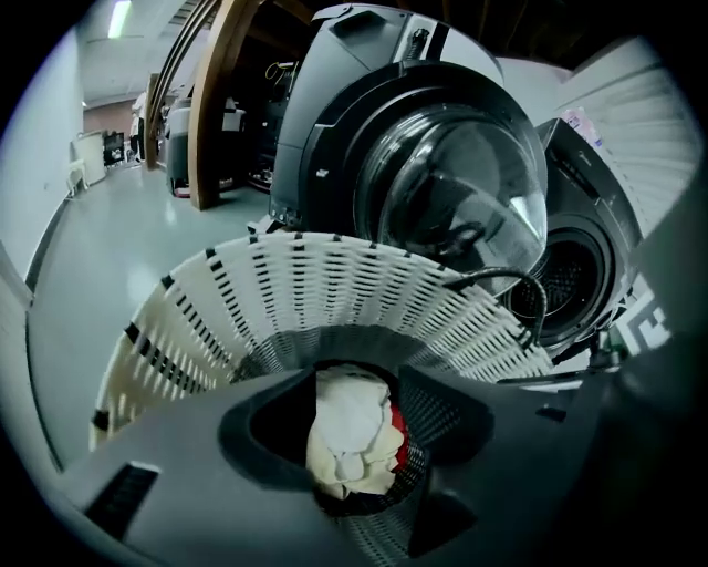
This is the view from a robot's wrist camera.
The surface at (365, 363) appears at a camera distance of fourteen inches.
The surface at (447, 367) appears at a camera distance of ten inches.
The surface at (467, 284) appears at a camera distance of seven inches.
